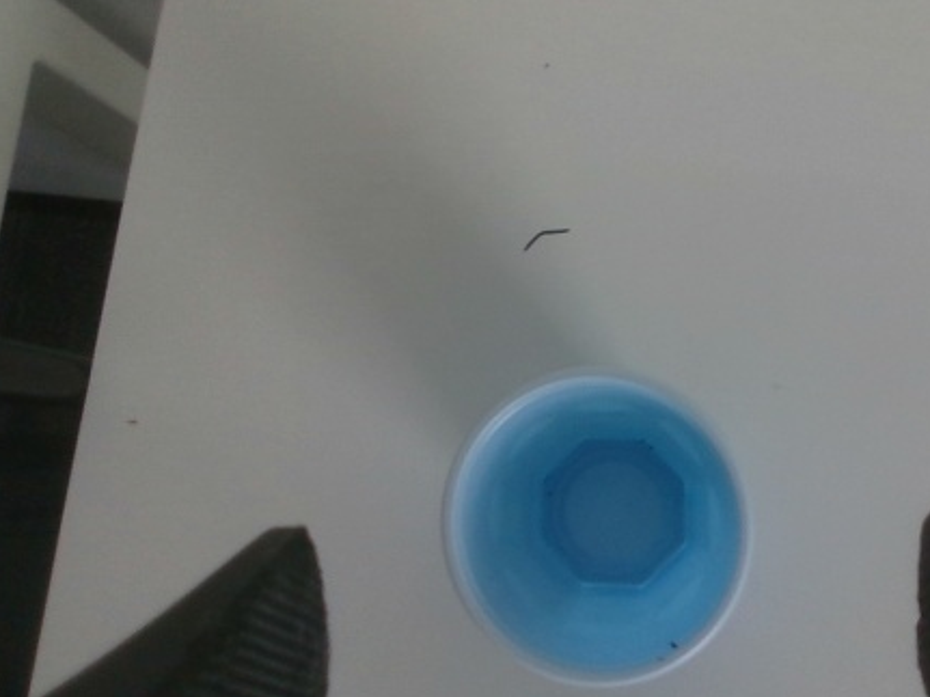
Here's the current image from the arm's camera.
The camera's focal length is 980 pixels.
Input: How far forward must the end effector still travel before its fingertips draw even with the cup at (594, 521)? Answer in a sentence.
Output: In the gripper's forward direction, the gap from the tips to the cup at (594, 521) measures 166 mm.
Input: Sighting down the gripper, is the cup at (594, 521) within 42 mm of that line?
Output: no
